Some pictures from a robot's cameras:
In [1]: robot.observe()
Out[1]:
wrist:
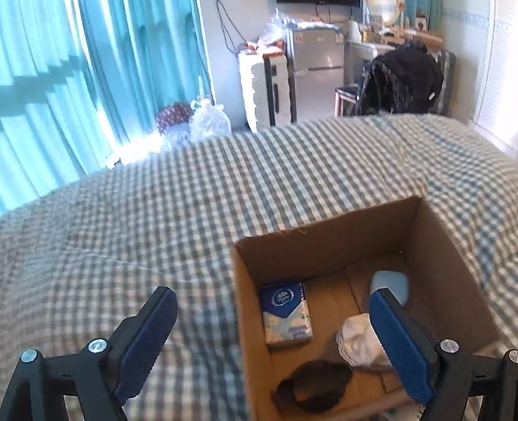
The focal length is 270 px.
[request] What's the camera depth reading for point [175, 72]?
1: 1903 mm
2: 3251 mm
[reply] 1
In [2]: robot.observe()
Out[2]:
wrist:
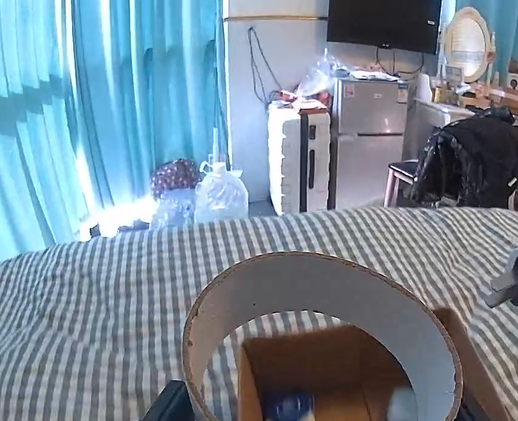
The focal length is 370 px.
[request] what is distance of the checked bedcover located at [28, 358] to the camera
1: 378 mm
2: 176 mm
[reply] 1
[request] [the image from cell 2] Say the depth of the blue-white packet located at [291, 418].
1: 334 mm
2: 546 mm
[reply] 1
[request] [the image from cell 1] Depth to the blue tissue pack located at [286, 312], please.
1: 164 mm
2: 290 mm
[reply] 2
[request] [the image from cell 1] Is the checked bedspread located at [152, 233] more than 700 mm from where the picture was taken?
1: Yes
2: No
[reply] 2
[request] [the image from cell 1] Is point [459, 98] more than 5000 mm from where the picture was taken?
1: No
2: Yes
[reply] 1
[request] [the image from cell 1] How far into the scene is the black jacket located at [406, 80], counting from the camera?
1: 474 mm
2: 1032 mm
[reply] 2
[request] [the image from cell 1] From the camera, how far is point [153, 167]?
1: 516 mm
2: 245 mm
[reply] 1
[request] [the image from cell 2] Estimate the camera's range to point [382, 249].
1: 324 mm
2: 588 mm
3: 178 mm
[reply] 2
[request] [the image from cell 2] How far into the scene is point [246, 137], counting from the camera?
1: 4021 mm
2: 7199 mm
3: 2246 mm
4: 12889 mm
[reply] 3
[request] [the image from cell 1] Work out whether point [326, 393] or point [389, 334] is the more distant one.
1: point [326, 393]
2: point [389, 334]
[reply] 1
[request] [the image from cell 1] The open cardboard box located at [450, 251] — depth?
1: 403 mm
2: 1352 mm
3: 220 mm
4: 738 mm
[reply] 3
